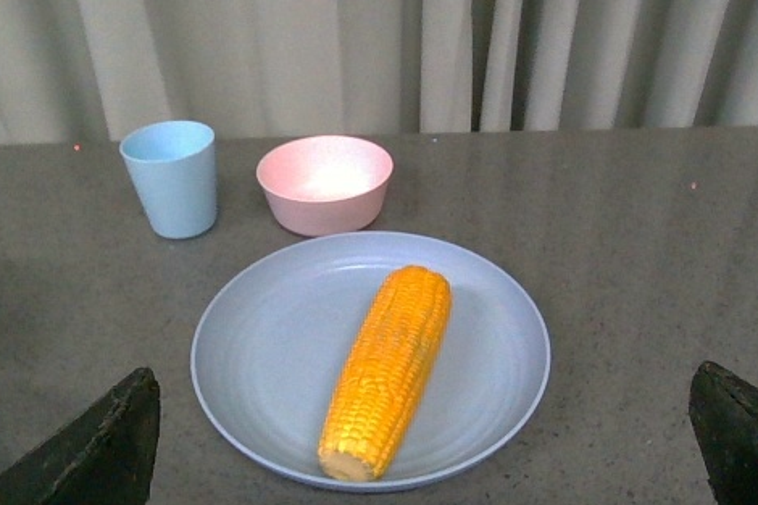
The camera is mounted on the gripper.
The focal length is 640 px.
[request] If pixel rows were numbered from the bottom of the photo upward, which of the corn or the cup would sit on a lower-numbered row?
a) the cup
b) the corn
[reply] b
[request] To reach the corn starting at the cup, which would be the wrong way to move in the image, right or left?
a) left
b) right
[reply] a
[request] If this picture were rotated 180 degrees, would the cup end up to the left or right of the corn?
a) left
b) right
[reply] b
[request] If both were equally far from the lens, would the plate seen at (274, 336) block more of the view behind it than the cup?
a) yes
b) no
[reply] a
